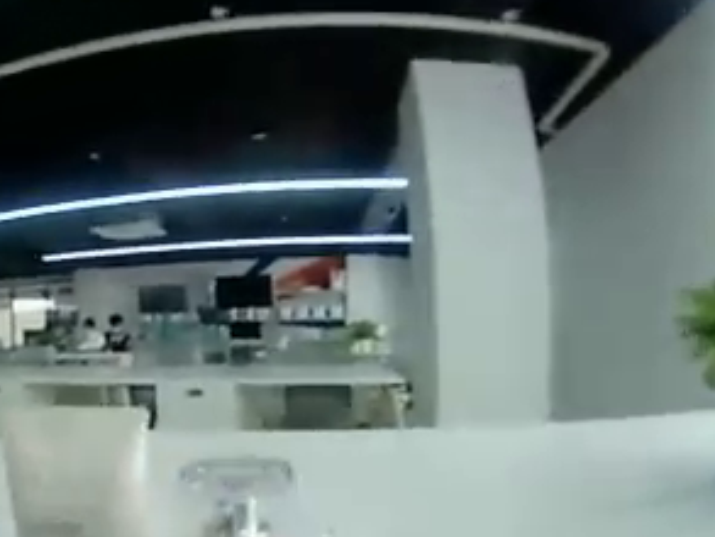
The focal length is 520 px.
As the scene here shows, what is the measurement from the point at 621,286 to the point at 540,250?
556mm

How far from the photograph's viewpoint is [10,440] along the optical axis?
14.5 centimetres

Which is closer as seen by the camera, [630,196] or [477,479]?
[477,479]

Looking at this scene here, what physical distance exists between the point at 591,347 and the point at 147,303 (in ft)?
11.521

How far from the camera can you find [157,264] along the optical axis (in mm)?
4405

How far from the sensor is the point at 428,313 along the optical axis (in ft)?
9.819

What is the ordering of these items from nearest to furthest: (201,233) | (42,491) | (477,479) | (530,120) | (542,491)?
(42,491), (542,491), (477,479), (530,120), (201,233)

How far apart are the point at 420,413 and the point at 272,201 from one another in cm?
248.2

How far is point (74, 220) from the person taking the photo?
423.4 centimetres

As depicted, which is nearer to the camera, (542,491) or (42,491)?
(42,491)

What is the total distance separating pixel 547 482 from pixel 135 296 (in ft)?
13.709

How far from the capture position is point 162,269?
4409mm

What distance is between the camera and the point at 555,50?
2.940 metres

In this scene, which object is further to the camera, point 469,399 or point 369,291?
point 369,291

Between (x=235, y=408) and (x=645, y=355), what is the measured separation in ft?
7.503

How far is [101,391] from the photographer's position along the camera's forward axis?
2.593m

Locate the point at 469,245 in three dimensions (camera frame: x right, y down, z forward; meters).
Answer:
(0.668, -0.150, 2.989)

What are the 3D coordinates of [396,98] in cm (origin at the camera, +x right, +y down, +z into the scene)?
(33.0, -121.8, 356.7)

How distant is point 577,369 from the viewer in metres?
3.128

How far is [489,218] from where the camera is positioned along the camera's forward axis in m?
3.050

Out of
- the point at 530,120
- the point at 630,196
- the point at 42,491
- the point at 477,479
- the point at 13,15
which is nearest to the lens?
the point at 42,491

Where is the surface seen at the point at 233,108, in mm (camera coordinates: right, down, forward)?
(-822, -1158, 3460)

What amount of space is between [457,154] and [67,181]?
3195 millimetres
